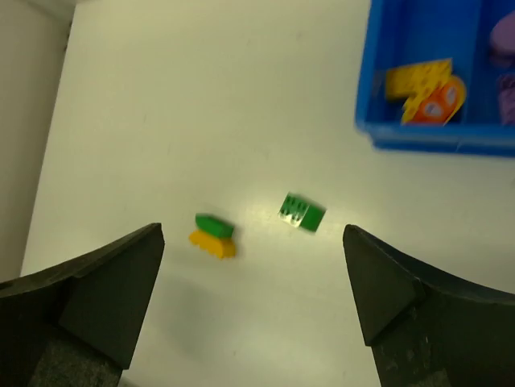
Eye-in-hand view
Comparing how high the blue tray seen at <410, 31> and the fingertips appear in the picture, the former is higher.
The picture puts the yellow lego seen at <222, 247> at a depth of 409 millimeters.
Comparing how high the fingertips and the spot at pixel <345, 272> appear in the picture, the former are higher.
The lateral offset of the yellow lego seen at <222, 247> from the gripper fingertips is 50 millimeters left.
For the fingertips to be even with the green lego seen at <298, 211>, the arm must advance 147 millimeters.
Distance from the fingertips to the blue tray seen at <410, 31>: 346 millimeters.
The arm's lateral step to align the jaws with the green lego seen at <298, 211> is 45 millimeters right.
